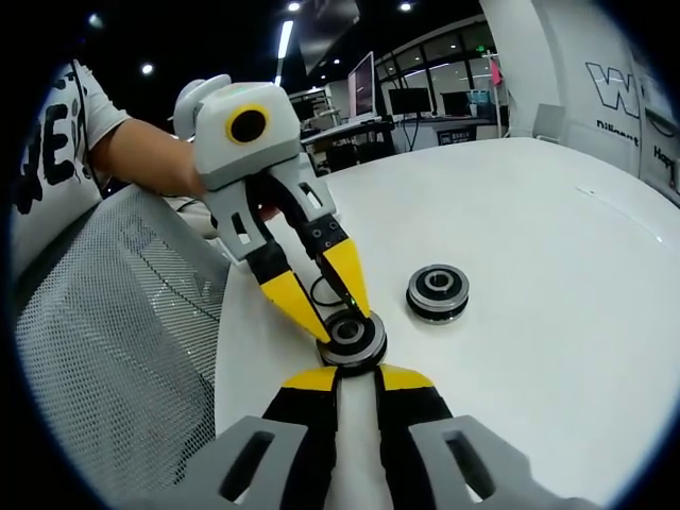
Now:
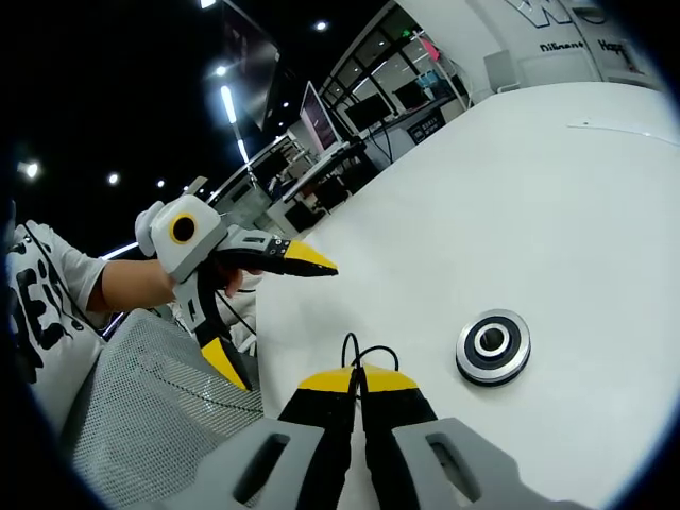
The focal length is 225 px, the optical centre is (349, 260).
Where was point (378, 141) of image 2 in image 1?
[407, 130]
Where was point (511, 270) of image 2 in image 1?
[472, 253]
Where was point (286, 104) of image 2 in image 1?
[337, 61]
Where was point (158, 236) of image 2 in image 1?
[208, 119]
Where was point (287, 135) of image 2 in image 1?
[324, 89]
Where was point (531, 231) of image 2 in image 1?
[500, 236]
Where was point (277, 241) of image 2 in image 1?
moved
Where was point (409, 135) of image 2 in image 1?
[437, 136]
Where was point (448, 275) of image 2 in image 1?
[421, 240]
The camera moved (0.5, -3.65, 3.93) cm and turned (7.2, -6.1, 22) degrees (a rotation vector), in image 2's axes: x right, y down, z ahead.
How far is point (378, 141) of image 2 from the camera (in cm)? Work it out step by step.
Same point in image 1: (407, 130)
Lens distortion: too large to triangulate
Depth ≈ 207.8 cm
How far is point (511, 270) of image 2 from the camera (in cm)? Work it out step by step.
Same point in image 1: (472, 253)
Lens distortion: too large to triangulate
Depth ≈ 13.4 cm
